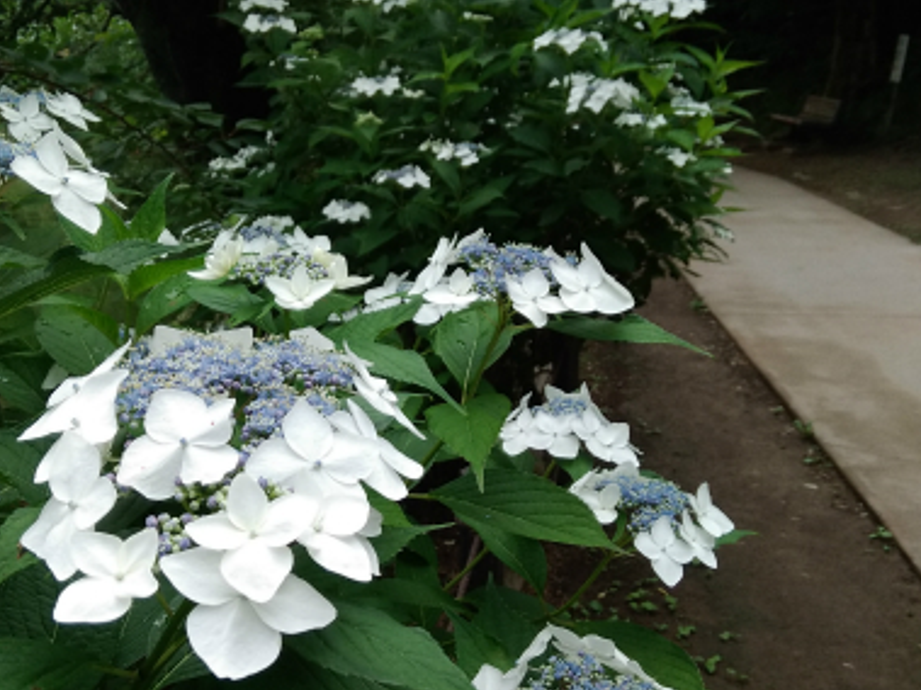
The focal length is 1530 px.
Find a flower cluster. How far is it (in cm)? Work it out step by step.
Location: (227, 484)
Edge pixels: (27, 528), (392, 445)
Span in pixels = sqrt((392 - 27)**2 + (528 - 445)**2) = 374 px
Physical span ~ 13.7 cm
Depth = focal length * physical span / span in pixels = 1530 * 13.7 / 374 = 56.0 cm
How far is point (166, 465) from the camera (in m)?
0.563
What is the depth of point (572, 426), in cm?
94.7
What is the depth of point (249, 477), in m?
0.545
